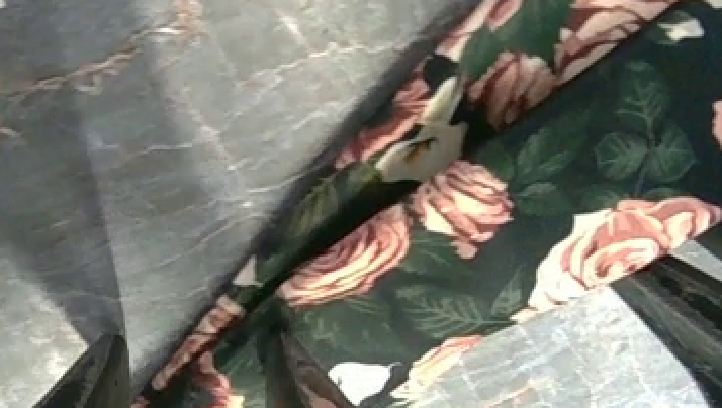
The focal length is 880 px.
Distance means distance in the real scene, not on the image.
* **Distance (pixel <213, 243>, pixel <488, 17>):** 2 inches
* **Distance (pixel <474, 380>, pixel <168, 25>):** 4 inches
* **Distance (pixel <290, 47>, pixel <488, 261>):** 2 inches
